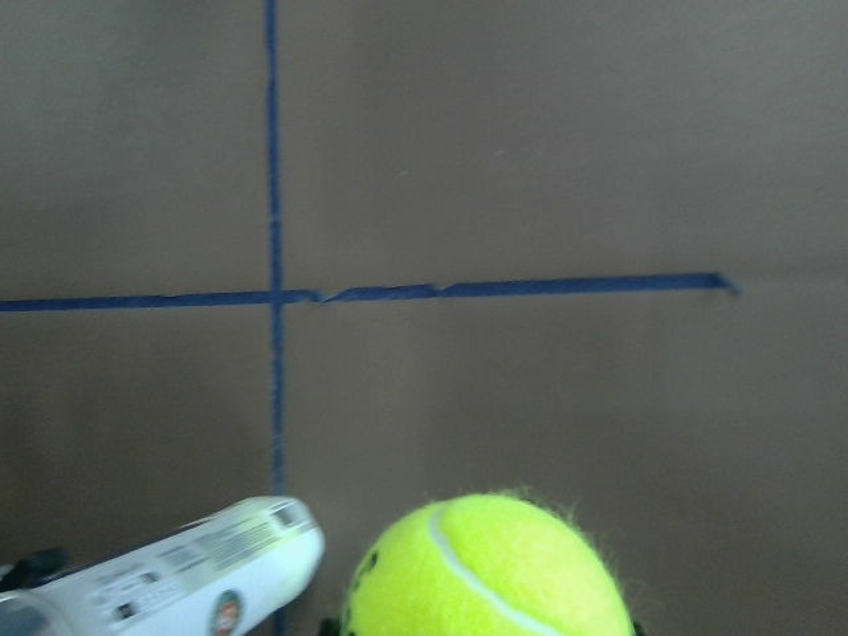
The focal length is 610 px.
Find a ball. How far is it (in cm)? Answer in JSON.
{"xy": [472, 563], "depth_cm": 13.2}
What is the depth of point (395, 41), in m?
0.45
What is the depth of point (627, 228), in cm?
39.1
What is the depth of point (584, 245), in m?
0.40
